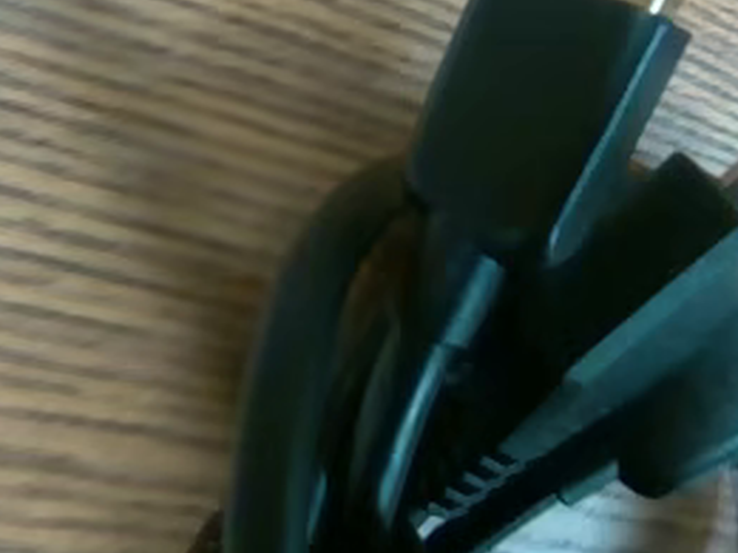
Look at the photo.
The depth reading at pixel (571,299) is 93 mm.
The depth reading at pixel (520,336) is 94 mm.
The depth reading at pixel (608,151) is 83 mm.
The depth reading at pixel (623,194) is 94 mm.
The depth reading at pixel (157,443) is 101 mm.
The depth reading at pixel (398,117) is 105 mm.
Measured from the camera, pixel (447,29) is 105 mm away.
